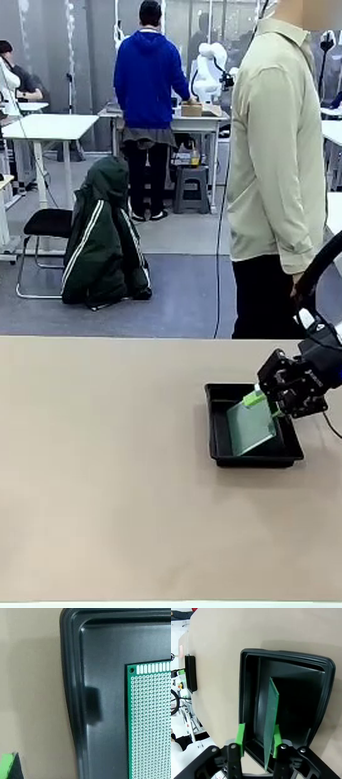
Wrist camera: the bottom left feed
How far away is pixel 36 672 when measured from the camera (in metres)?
0.17

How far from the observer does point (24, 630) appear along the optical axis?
6.17 inches

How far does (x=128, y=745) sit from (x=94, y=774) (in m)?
0.03

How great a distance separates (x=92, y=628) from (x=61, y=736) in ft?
0.23

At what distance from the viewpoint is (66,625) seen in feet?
0.43

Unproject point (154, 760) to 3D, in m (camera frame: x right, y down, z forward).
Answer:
(0.048, 0.048, 0.201)

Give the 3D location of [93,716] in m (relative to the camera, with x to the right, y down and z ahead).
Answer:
(0.005, 0.014, 0.179)

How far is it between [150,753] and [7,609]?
131 millimetres

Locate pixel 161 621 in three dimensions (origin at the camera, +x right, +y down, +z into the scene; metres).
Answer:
(0.045, -0.042, 0.166)

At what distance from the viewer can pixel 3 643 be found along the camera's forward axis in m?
0.16

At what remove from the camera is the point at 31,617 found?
6.12 inches

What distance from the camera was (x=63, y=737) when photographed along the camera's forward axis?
0.600 feet

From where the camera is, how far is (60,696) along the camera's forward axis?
0.572 feet

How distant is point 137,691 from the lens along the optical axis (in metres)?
0.18

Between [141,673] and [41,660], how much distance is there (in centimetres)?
6.1

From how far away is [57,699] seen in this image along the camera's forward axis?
0.572ft

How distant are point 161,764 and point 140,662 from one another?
3.11 inches
